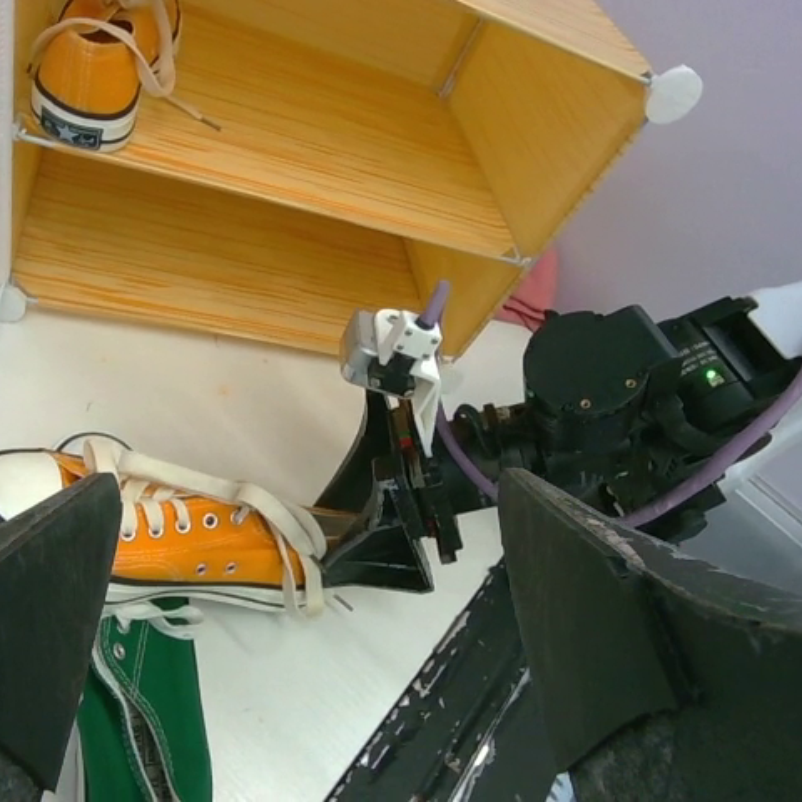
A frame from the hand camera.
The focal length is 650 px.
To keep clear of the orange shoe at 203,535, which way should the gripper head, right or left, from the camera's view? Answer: Right.
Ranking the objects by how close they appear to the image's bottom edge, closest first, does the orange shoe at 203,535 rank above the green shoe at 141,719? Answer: No.
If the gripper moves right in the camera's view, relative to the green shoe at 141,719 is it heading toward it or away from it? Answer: Away from it.
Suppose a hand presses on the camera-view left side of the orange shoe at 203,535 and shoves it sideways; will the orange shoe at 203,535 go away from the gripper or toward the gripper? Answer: Toward the gripper.
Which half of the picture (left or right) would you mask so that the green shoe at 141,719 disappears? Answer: Left.
